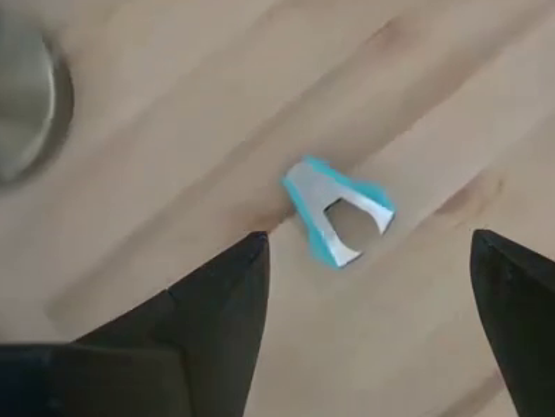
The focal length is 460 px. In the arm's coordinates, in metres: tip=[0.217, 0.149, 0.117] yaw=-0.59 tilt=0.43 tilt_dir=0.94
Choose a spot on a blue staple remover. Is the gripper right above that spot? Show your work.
Blue staple remover: pixel (320, 190)
Going straight down, the gripper lands at: (347, 224)
Gap right in the image ≈ -0.014 m
Gap up in the image ≈ 0.017 m
Image right, in the arm's axes = (cos(yaw), sin(yaw)) = (cos(-0.59), sin(-0.59)) = (0.831, -0.556)
Image up, in the arm's axes = (-sin(yaw), cos(yaw)) = (0.556, 0.831)
Move = gap right · image right + gap up · image up = -0.014 · (0.831, -0.556) + 0.017 · (0.556, 0.831) = (-0.002, 0.022) m
Goal = tip + move = (0.217, 0.149) + (-0.002, 0.022) = (0.215, 0.171) m
Distance to move = √((-0.002)² + 0.022²) = 0.022 m
Lined up (within 0.02 m)? 0.022 ≥ 0.02, so no
